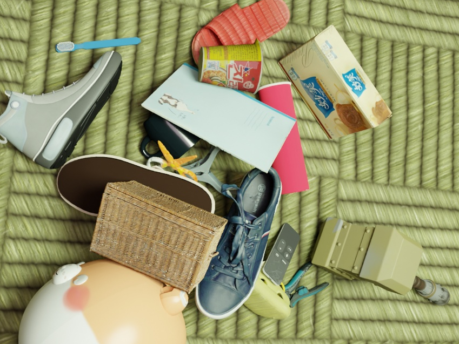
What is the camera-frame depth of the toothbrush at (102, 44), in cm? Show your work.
Edge pixels: (55, 47), (140, 41)
True size across the line of sight: about 16.8 cm
Apparent size = sqrt((140 - 55)^2 + (47 - 41)^2) = 85 px
Focal length: about 500 px
Depth = focal length * true size / apparent size = 500 * 16.8 / 85 = 98.8 cm
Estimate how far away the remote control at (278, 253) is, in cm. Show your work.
Edge pixels: (292, 227), (270, 279)
True size across the line of sight: about 11.1 cm
Apparent size = sqrt((292 - 270)^2 + (279 - 227)^2) = 56 px
Depth = focal length * true size / apparent size = 500 * 11.1 / 56 = 99.1 cm
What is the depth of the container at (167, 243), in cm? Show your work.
Edge pixels: (99, 207), (214, 255)
True size across the line of sight: about 20.1 cm
Apparent size = sqrt((214 - 99)^2 + (255 - 207)^2) = 125 px
Depth = focal length * true size / apparent size = 500 * 20.1 / 125 = 80.4 cm
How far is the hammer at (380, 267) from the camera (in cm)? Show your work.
Edge pixels: (312, 254), (450, 295)
True size across the line of sight: about 29.3 cm
Apparent size = sqrt((450 - 312)^2 + (295 - 254)^2) = 144 px
Depth = focal length * true size / apparent size = 500 * 29.3 / 144 = 101.7 cm
